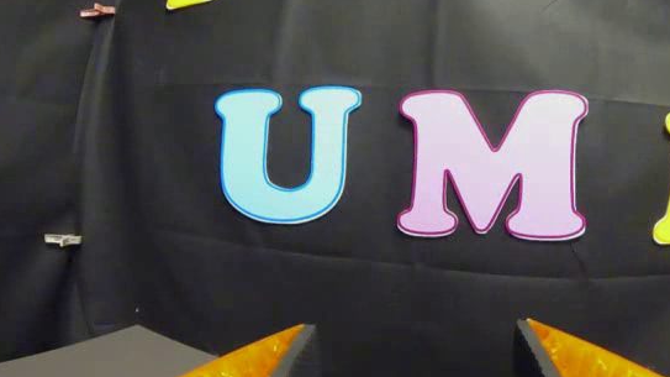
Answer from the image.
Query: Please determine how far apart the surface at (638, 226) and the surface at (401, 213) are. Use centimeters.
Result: 47.8 centimeters
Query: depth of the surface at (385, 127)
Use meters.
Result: 0.789 meters
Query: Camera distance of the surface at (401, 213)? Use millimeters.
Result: 781 millimeters
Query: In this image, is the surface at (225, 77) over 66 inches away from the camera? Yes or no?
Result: no
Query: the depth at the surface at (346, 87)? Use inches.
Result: 32.2 inches
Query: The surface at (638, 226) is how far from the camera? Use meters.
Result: 0.618 meters
